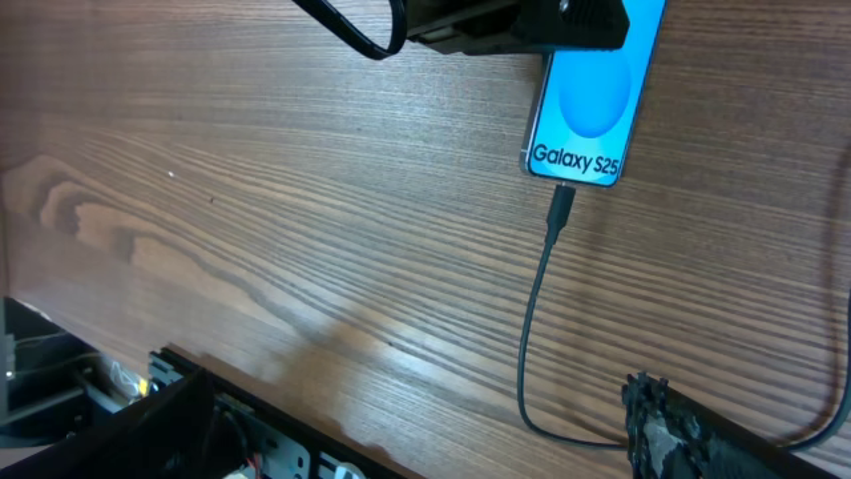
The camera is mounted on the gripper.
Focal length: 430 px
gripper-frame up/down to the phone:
up by 0.040 m
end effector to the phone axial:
0.167 m
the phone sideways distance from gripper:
right by 0.088 m
